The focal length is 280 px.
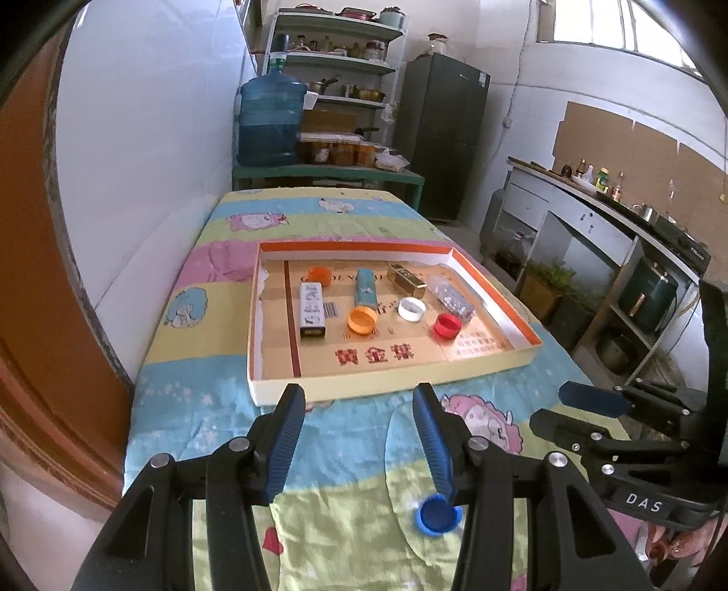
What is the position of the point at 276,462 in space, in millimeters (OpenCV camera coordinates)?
(-26, 45, 75)

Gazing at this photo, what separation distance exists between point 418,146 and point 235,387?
84.83 inches

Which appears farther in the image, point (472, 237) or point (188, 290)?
point (472, 237)

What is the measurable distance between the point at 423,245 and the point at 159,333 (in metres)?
0.375

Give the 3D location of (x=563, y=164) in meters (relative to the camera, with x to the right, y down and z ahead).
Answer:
(1.335, -1.005, 1.277)

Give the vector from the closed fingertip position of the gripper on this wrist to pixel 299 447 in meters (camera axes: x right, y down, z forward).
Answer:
(-0.043, 0.058, 0.050)

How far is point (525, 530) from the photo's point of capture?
0.136 metres

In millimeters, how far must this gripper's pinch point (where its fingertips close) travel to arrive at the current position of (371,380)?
81

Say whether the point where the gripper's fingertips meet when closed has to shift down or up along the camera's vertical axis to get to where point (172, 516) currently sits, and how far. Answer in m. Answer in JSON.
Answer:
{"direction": "down", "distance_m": 0.017}

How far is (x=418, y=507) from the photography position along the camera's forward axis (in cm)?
14.9

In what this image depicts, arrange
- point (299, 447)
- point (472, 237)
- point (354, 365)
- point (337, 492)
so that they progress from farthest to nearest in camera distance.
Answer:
point (472, 237) > point (354, 365) > point (299, 447) > point (337, 492)

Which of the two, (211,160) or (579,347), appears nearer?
(211,160)

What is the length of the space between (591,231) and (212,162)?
1400mm

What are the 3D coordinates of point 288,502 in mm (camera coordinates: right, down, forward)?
(-46, 120, 147)

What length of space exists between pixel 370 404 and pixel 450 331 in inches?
4.97

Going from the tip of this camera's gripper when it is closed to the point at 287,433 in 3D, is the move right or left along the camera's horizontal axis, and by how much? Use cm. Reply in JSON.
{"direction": "left", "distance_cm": 2.6}

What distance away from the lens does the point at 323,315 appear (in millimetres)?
277

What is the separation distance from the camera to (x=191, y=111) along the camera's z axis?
1.013 ft

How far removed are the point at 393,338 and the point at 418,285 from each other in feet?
0.289

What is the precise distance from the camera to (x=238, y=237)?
0.428 m

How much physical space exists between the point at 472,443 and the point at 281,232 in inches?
17.93

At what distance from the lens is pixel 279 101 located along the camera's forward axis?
0.786 m

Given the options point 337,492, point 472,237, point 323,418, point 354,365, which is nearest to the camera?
point 337,492

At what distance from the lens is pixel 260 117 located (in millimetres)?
817

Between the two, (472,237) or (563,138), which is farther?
(472,237)

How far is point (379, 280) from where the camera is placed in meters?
0.364

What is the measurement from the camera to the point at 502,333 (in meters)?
0.320
